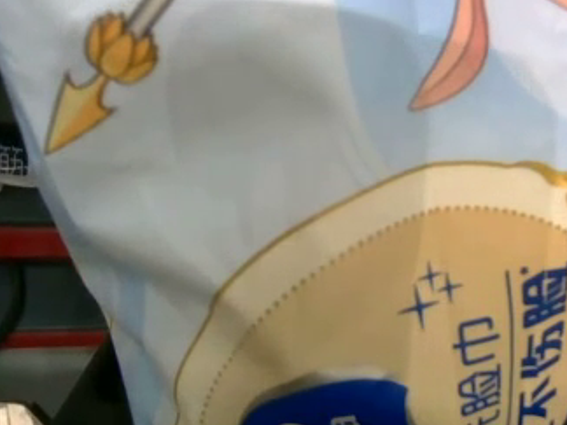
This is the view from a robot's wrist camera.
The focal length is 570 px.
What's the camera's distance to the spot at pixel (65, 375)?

About 99.9 centimeters

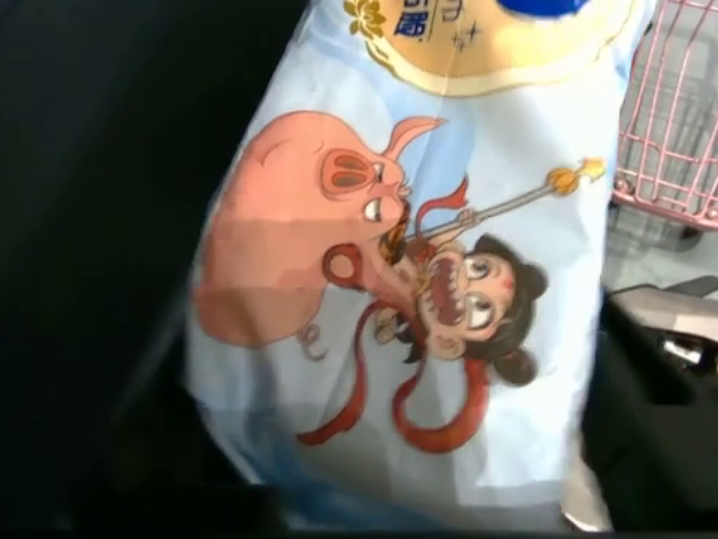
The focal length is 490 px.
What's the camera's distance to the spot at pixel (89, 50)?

About 26.1 centimeters

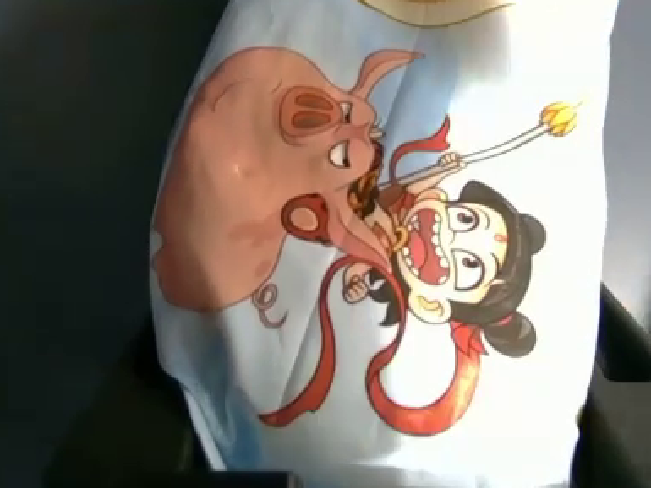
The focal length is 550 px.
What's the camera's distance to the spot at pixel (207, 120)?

About 8.7 centimeters

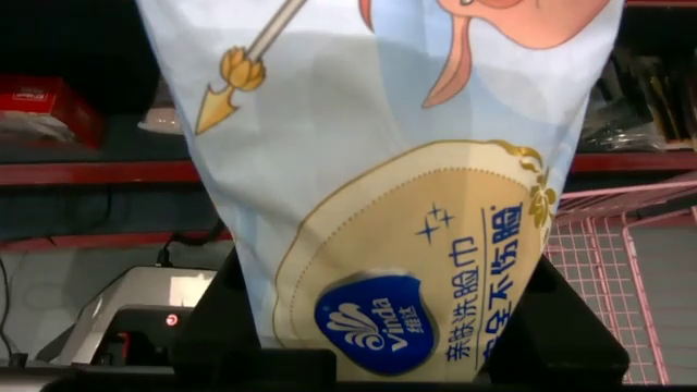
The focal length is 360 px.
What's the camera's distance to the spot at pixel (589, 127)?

About 70.0 centimeters

